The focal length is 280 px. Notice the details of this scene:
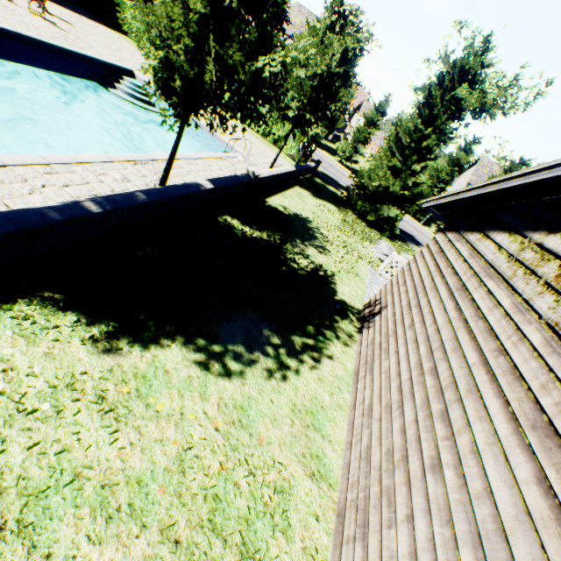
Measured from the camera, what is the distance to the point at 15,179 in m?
5.25

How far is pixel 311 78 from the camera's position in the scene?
12.4 meters

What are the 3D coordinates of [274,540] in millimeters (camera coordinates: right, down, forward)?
(-69, 3125, 3373)

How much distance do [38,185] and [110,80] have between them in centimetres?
1275

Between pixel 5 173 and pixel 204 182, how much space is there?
3940 millimetres

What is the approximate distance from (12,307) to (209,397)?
283 centimetres

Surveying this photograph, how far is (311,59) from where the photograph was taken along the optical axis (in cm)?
1240

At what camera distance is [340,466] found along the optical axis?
4.57 metres

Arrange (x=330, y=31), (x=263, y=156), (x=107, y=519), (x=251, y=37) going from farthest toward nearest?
(x=263, y=156)
(x=330, y=31)
(x=251, y=37)
(x=107, y=519)

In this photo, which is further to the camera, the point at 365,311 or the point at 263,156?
the point at 263,156

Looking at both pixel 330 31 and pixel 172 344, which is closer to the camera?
pixel 172 344

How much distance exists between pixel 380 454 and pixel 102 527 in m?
3.38

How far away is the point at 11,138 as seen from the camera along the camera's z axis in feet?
30.2

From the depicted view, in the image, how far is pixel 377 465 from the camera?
3881 mm

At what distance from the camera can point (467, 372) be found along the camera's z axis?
358 cm

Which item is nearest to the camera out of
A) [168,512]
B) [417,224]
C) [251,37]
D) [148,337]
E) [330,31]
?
[168,512]

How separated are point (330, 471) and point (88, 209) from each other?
5681 mm

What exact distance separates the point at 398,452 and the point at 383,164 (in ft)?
56.3

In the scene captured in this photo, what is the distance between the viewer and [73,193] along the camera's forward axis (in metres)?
5.82

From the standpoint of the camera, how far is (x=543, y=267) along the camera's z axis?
3.61 m

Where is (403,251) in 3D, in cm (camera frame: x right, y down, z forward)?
(831, -198, 1892)

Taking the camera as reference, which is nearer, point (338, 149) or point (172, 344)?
point (172, 344)

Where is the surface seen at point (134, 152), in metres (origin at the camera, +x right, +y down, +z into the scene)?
(-6.46, -5.68, 12.41)
